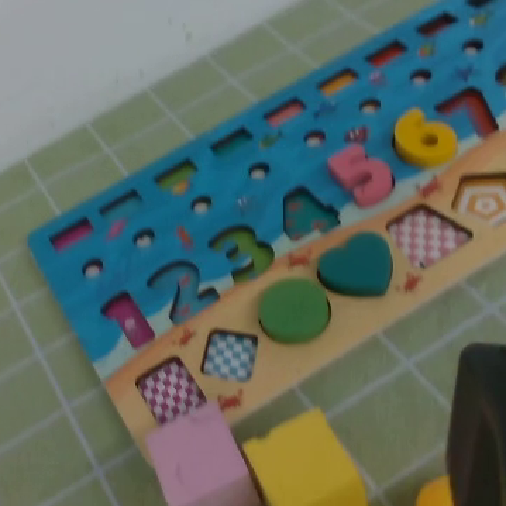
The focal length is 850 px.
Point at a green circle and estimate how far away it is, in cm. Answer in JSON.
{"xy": [295, 310], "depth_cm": 42.6}
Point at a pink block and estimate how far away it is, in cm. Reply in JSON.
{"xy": [198, 461], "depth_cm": 35.7}
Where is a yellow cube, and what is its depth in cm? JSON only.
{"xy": [307, 477], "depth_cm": 34.1}
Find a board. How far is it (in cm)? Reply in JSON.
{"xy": [326, 195], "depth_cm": 49.4}
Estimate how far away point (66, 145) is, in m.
0.595
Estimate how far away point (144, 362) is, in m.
0.440
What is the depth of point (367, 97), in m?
0.549
